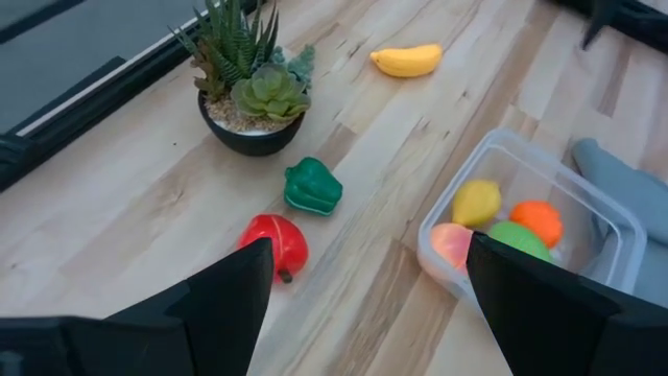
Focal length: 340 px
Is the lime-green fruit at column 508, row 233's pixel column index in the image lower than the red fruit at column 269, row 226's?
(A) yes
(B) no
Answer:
B
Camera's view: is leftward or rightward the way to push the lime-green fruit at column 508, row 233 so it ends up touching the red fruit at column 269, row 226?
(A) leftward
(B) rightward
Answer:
A
